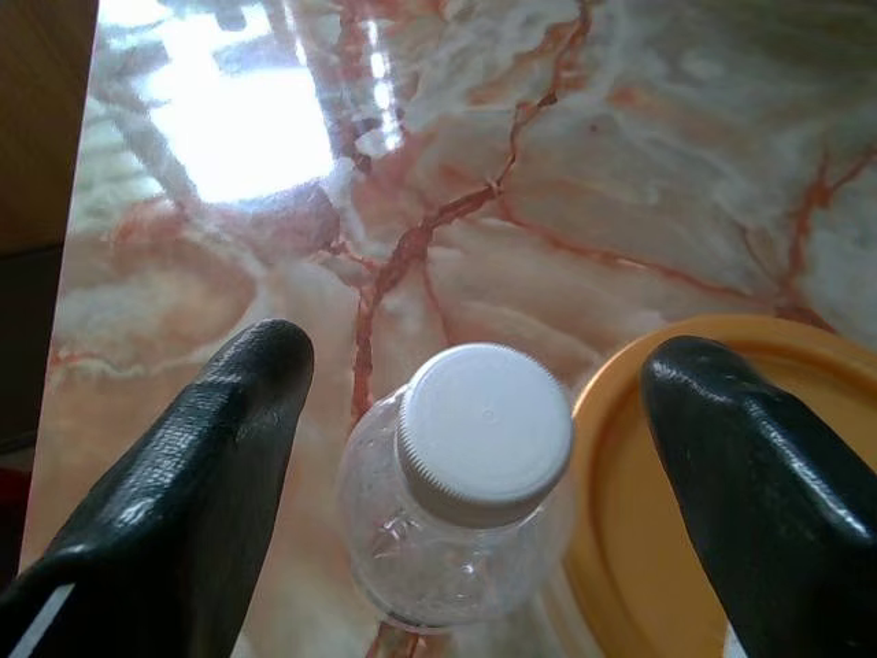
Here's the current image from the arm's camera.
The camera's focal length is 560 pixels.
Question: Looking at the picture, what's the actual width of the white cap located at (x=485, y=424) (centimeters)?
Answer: roughly 2.6 centimeters

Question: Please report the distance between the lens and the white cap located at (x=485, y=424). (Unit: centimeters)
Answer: Around 8.5 centimeters.

